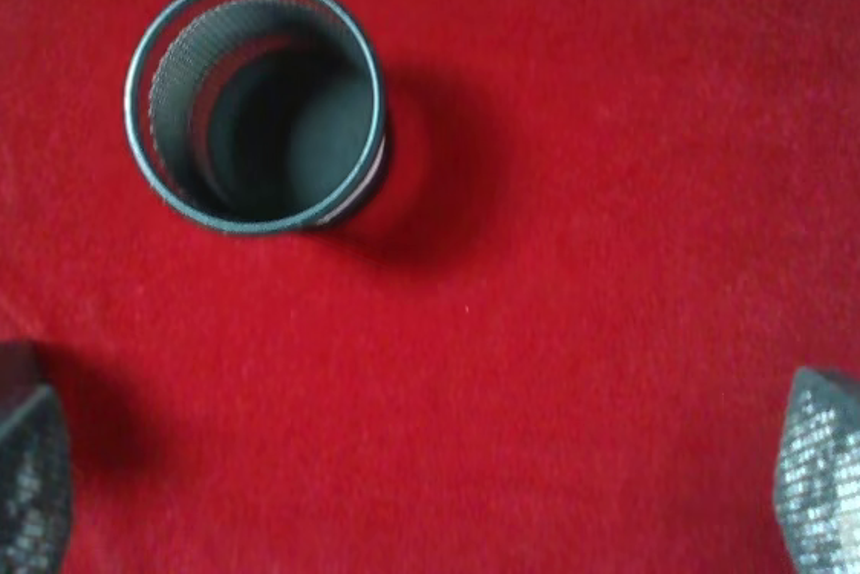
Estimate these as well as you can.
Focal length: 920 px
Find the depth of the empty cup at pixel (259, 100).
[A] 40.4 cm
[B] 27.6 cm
[A]
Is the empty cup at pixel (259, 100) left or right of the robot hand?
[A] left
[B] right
[A]
